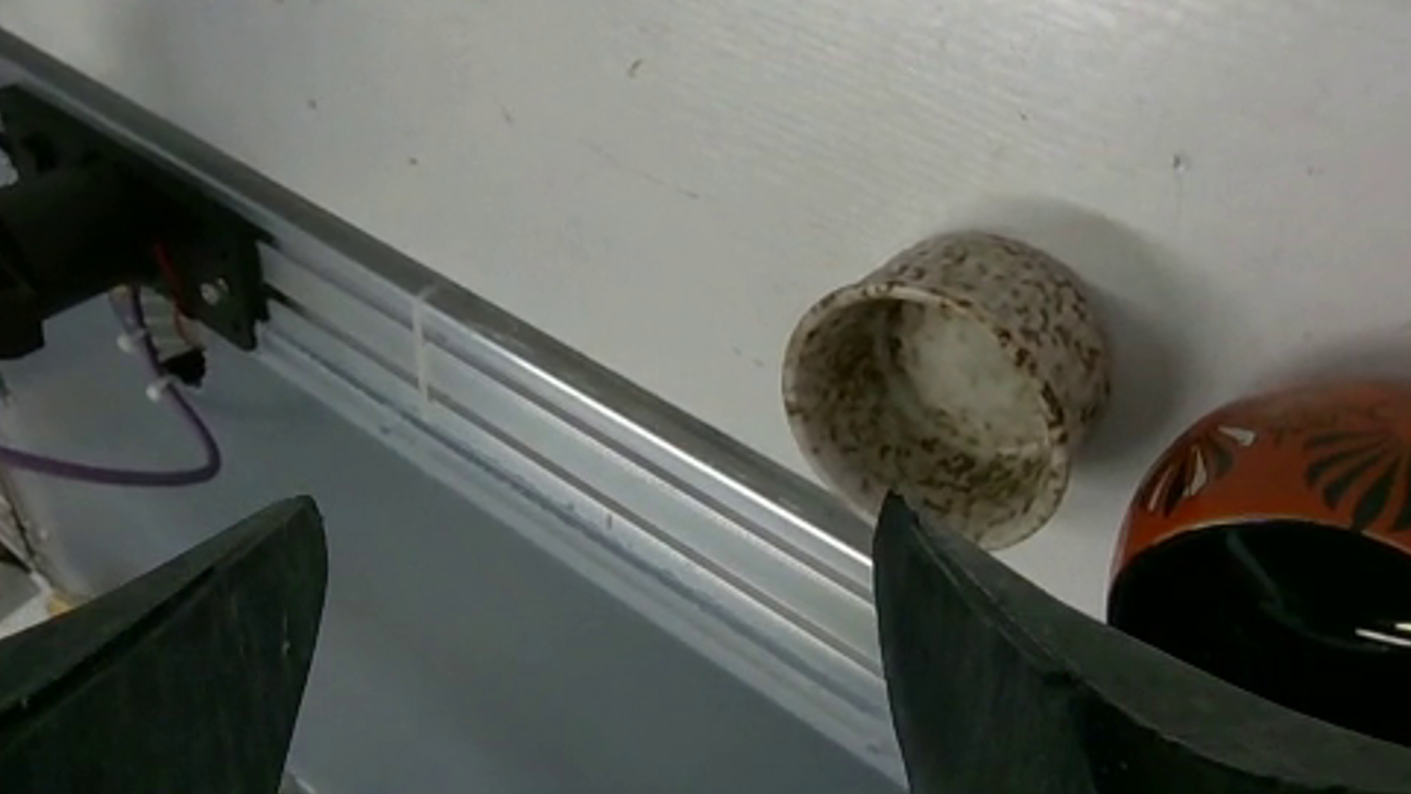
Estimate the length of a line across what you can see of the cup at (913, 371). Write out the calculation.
Actual size: about 7.1 cm
Edges: (792, 341), (1095, 417)
Apparent size = sqrt((1095 - 792)^2 + (417 - 341)^2) = 312 px
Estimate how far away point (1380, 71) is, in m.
0.209
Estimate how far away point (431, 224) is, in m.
0.416
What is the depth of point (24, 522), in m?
1.007
